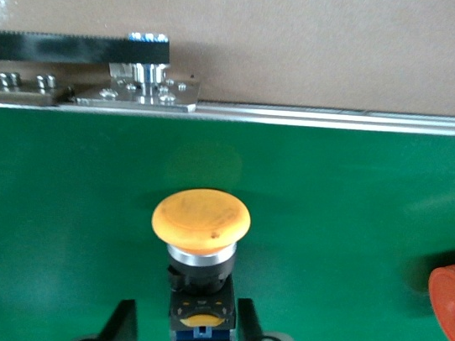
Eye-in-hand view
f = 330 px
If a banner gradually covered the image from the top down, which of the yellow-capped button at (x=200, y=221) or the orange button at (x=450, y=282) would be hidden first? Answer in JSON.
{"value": "the yellow-capped button"}

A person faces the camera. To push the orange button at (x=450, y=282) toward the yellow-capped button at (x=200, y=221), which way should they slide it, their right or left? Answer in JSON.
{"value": "right"}

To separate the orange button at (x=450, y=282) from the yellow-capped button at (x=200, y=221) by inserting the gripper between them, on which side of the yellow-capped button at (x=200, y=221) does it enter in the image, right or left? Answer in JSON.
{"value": "right"}

